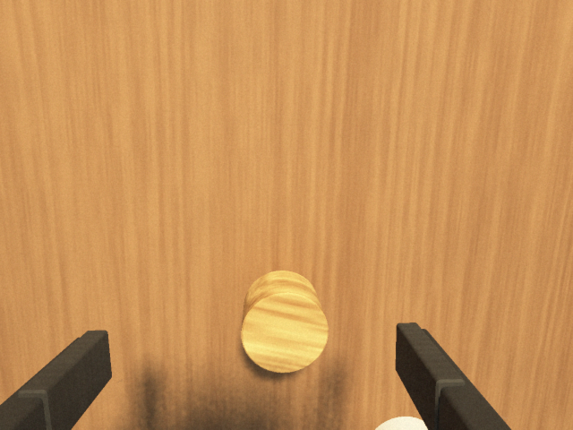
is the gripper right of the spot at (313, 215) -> No
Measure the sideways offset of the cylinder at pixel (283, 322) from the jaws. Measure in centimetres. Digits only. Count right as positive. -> 1.0
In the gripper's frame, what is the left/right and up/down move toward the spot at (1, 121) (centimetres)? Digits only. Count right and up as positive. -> (-12.2, 7.8)
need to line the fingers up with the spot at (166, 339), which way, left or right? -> left
